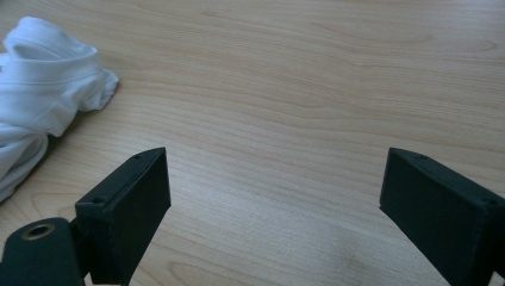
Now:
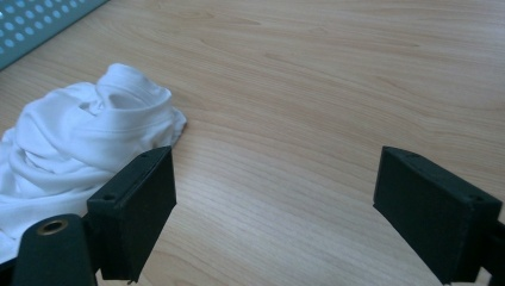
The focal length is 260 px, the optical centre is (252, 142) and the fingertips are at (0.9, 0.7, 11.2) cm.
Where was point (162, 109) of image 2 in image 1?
[84, 64]
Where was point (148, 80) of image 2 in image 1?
[68, 36]
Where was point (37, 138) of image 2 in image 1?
out of view
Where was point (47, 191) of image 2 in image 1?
out of view
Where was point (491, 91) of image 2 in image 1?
[415, 25]
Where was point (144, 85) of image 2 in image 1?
[63, 41]
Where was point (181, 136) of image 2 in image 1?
[114, 96]
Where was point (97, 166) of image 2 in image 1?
[6, 121]
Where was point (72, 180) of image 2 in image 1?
out of view
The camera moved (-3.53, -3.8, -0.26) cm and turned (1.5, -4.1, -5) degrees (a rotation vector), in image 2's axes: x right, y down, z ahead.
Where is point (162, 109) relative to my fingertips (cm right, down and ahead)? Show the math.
Same point in image 1: (84, 64)
Lens distortion: small
Corrected for the turn = (84, 64) rotated by (-1.5, 4.1, 5) degrees = (117, 62)
Disparity in y = 62 - 109 = -47 px
Pixels from centre = 62 - 142 = -80 px
Depth = (focal length × move down - pixels from centre × move ahead) / disparity = (260 × (-3.8) - (-80) × (-0.26)) / (-47) = (-988 - 20.8) / (-47) = -1008.8 / (-47) = 21.5 cm
Right of the camera = (x - centre x) × depth / focal length = (162 - 252) × 21.5 / 260 = -7.4 cm
Down from the camera = (y - centre y) × depth / focal length = (109 - 142) × 21.5 / 260 = -2.7 cm
From the fingertips = (right, down, depth) - fingertips = (-7.4, -2.7, 21.5) - (0.9, 0.7, 11.2) = (-8.3, -3.4, 10.3) cm
If I closed now, would that point be between the fingertips? no
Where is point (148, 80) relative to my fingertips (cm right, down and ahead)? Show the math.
Same point in image 1: (68, 36)
Lens distortion: small
Corrected for the turn = (68, 36) rotated by (-1.5, 4.1, 5) degrees = (105, 34)
Disparity in y = 34 - 80 = -46 px
Pixels from centre = 34 - 142 = -108 px
Depth = (focal length × move down - pixels from centre × move ahead) / disparity = (260 × (-3.8) - (-108) × (-0.26)) / (-46) = (-988 - 28.08) / (-46) = -1016.08 / (-46) = 22.1 cm
Right of the camera = (x - centre x) × depth / focal length = (148 - 252) × 22.1 / 260 = -8.8 cm
Down from the camera = (y - centre y) × depth / focal length = (80 - 142) × 22.1 / 260 = -5.3 cm
From the fingertips = (right, down, depth) - fingertips = (-8.8, -5.3, 22.1) - (0.9, 0.7, 11.2) = (-9.7, -6.0, 10.9) cm
If I closed now, would that point be between the fingertips? no
